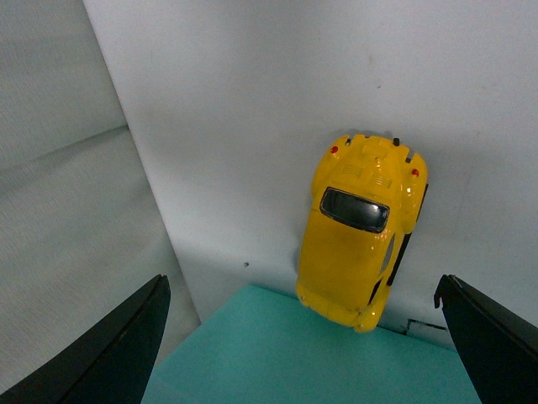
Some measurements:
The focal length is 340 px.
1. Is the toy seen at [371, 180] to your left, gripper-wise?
No
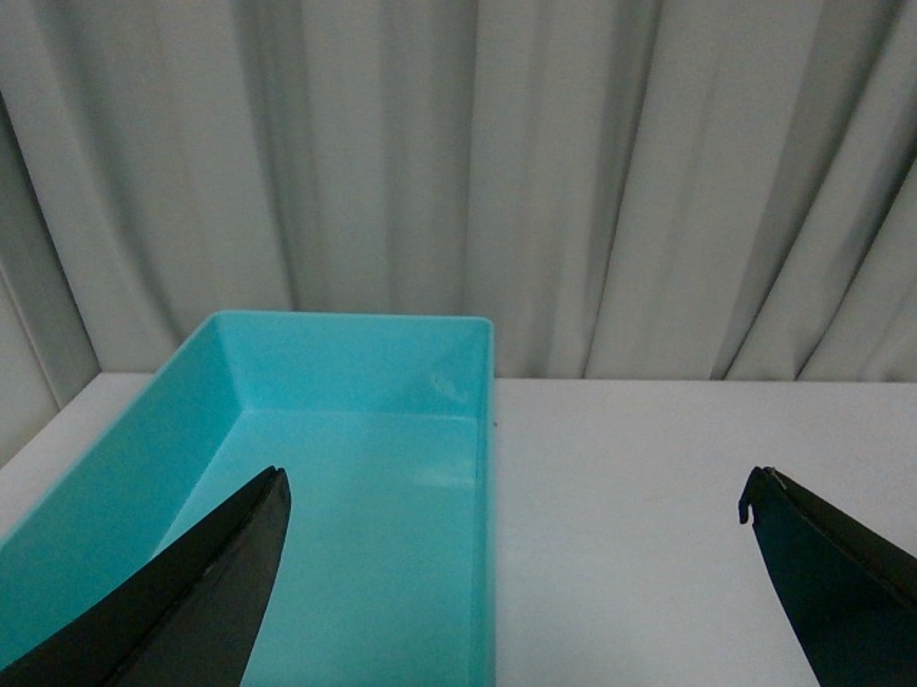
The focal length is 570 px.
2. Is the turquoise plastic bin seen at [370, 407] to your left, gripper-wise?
Yes
